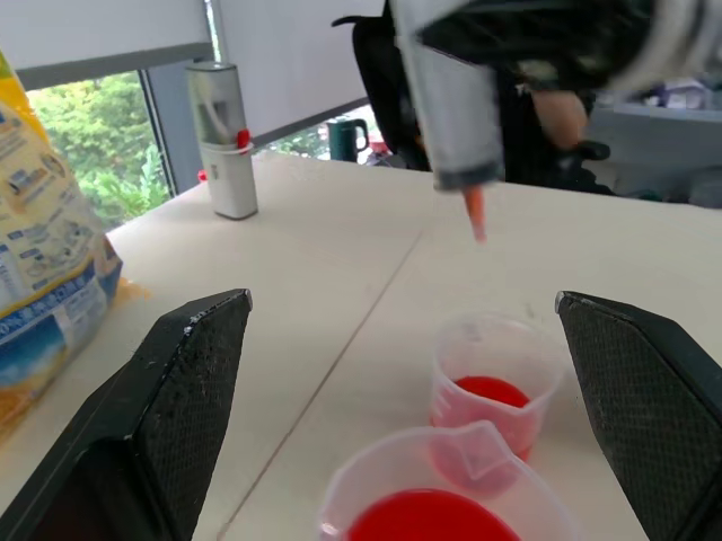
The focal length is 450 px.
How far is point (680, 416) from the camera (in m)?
0.063
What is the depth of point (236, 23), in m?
0.927
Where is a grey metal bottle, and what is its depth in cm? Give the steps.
Location: (222, 138)
Endpoints: (199, 145), (249, 135)
Size in the image = √((249 − 199)² + (145 − 135)²) = 51 px
Real size ≈ 6.1 cm
Depth = focal length × real size / size in the image = 450 × 6.1 / 51 = 53.8 cm
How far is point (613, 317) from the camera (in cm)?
8.3
